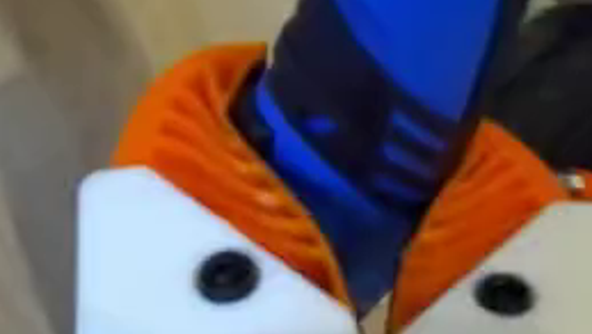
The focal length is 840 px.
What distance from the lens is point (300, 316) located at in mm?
113

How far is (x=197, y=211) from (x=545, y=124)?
29.9cm

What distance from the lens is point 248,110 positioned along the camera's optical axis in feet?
0.516

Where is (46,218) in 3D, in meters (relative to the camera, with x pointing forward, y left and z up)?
(0.287, 0.081, -0.016)

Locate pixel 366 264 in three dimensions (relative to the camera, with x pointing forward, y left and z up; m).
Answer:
(0.164, -0.014, -0.018)

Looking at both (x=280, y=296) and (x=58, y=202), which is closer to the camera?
(x=280, y=296)

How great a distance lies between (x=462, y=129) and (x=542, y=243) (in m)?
0.027

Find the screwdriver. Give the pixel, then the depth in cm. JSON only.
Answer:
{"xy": [389, 44], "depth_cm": 13.7}

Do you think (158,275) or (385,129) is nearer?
(158,275)

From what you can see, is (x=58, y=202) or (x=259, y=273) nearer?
(x=259, y=273)

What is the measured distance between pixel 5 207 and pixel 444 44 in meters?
0.185

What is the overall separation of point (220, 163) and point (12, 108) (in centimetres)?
15.2

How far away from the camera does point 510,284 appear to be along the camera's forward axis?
121mm

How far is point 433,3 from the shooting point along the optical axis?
13.1cm

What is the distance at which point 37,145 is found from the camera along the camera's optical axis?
28.1cm

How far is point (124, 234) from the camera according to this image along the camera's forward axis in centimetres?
12.7

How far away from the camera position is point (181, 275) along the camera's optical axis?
12.0cm

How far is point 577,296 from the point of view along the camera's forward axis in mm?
117
